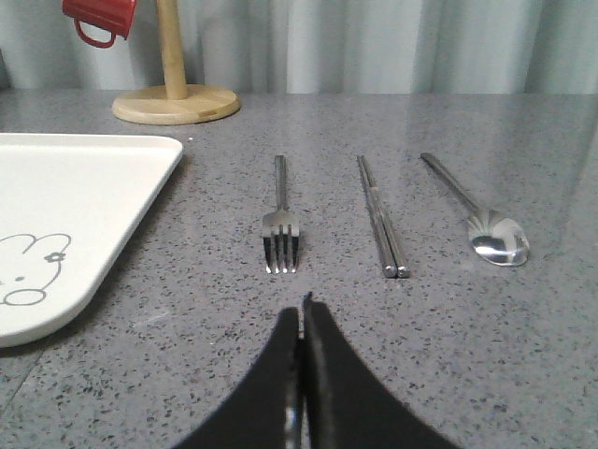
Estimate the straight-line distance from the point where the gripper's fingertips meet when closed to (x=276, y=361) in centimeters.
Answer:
3.2

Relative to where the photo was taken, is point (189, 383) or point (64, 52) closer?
point (189, 383)

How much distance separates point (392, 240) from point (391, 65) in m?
0.404

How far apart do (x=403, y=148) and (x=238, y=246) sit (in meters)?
0.232

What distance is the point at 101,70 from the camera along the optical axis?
0.654 meters

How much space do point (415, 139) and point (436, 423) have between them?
341mm

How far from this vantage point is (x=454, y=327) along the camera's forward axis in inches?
9.00

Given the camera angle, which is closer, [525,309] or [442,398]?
[442,398]

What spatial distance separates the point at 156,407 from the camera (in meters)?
0.187

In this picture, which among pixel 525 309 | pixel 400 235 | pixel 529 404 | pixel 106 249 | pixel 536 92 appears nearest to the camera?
pixel 529 404

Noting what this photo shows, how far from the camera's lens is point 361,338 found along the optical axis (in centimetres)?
22.1

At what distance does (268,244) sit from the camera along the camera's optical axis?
0.904 feet

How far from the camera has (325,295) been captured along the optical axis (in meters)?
0.250

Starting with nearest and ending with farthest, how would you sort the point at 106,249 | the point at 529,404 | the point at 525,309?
the point at 529,404 → the point at 525,309 → the point at 106,249

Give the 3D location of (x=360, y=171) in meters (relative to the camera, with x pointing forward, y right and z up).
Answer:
(0.402, 0.056, 0.037)

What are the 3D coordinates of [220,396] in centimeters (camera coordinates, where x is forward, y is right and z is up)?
(19.2, -3.1, -7.5)

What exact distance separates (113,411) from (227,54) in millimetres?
531

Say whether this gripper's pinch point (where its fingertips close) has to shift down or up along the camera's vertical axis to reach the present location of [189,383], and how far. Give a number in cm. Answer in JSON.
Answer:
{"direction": "down", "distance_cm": 4.0}

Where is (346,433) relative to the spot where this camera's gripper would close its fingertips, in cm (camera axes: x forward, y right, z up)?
(-5.3, 0.4, 0.2)

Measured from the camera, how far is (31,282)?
0.837 feet

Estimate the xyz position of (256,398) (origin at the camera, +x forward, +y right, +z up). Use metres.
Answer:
(0.074, -0.006, -0.030)

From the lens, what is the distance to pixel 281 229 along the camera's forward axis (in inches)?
11.26

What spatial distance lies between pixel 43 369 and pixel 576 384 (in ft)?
0.758

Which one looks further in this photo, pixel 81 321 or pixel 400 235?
pixel 400 235

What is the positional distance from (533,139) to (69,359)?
46.2cm

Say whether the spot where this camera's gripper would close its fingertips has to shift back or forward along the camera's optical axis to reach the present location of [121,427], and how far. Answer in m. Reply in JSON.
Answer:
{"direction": "forward", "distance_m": 0.062}

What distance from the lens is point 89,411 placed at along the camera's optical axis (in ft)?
0.605
